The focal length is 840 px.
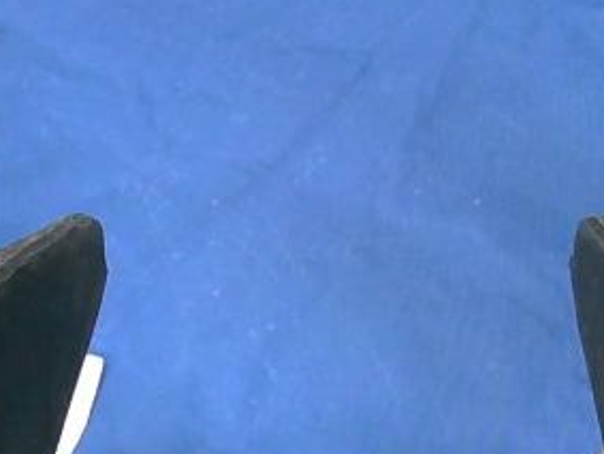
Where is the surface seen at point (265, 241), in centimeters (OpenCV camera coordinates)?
(-1.3, 0.5, 32.3)

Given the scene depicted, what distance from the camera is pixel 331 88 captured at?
0.34 m

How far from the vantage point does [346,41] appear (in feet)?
1.12

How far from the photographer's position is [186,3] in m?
0.37

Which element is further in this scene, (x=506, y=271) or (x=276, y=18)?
(x=276, y=18)

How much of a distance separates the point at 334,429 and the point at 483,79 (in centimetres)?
14.3

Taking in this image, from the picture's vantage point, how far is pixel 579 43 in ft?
1.05

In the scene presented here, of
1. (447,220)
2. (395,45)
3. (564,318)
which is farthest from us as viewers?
(395,45)

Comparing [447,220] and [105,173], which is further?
[105,173]

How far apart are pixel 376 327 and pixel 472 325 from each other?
0.03 metres

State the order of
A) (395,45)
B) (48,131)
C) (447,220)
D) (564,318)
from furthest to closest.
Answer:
(48,131), (395,45), (447,220), (564,318)

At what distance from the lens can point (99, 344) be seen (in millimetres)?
325

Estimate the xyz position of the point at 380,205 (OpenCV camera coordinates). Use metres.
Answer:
(0.030, -0.008, 0.316)

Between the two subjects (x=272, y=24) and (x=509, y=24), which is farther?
(x=272, y=24)

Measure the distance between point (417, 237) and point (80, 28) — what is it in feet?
0.59

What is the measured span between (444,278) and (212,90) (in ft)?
0.41

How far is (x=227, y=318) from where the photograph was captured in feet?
1.04

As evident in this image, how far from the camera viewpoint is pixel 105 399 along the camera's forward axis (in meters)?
0.32

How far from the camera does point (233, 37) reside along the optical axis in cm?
35.5

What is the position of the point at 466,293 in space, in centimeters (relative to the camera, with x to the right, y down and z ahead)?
(5.9, 2.3, 29.9)

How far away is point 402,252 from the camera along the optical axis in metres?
0.31

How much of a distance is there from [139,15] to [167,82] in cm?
3.8

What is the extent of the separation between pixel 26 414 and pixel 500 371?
0.20 metres
